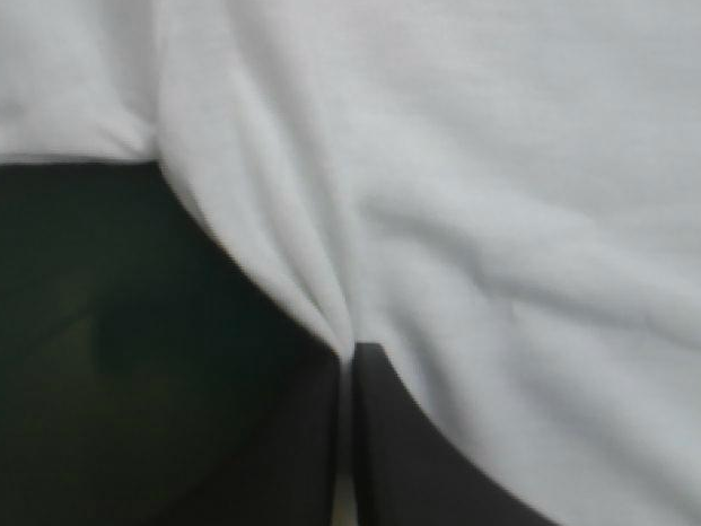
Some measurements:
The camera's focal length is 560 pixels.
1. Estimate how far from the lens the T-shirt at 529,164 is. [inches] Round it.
4
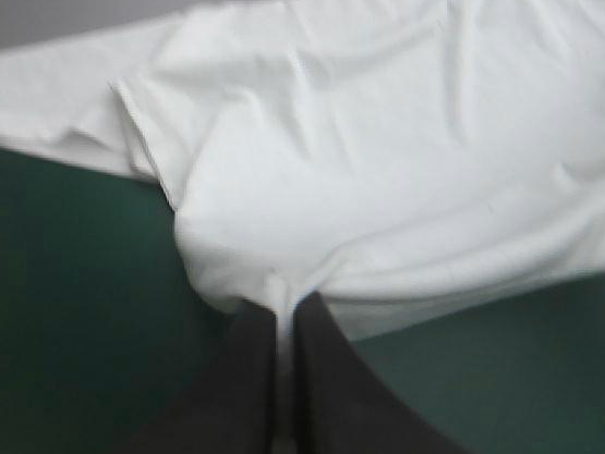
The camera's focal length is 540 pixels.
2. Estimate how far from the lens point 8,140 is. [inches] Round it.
13
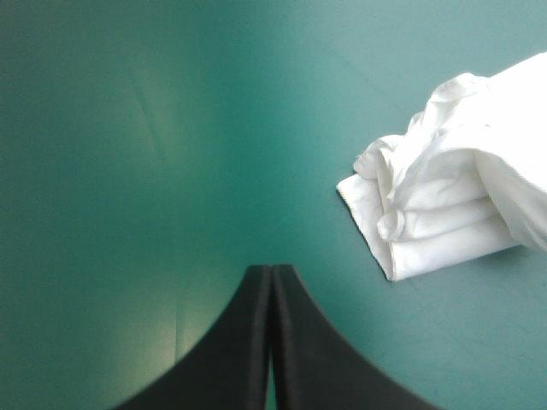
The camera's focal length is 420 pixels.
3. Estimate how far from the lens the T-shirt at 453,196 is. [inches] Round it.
12
